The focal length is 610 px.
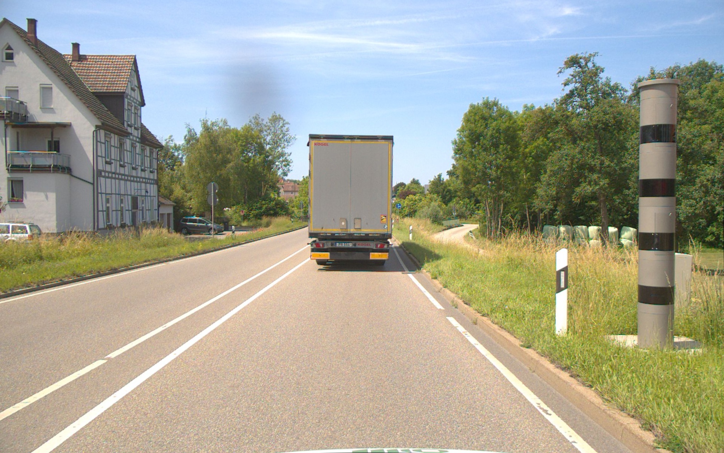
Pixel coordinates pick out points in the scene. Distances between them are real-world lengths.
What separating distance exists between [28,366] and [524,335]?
18.3 ft

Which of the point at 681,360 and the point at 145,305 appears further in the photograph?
the point at 145,305

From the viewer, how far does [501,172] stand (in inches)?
2190

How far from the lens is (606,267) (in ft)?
36.9

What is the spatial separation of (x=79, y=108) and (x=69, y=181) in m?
4.72

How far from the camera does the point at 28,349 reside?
7.14 meters

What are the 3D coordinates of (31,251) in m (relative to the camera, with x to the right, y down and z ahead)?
(-9.04, 0.75, 16.36)

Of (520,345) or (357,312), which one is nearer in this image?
(520,345)

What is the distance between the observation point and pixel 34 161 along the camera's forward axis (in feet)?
126

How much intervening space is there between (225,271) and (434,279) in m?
6.26

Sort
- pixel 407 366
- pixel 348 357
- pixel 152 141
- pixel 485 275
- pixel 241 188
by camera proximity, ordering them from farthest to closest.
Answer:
1. pixel 241 188
2. pixel 152 141
3. pixel 485 275
4. pixel 348 357
5. pixel 407 366

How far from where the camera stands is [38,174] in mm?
38703

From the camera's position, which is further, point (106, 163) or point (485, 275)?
point (106, 163)

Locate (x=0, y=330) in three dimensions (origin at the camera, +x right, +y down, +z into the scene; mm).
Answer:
(-5053, 1408, 8384)

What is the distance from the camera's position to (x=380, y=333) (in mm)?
8384

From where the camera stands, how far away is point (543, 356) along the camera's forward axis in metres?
6.47

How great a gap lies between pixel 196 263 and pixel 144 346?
551 inches

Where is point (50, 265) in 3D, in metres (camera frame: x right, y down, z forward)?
(-8.37, 1.08, 16.07)

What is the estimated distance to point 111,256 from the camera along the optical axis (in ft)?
62.4

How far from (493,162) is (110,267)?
142 feet

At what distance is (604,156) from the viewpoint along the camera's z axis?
1767 inches

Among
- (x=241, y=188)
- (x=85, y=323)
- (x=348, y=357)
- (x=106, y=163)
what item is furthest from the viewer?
(x=241, y=188)

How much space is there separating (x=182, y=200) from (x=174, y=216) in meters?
2.33
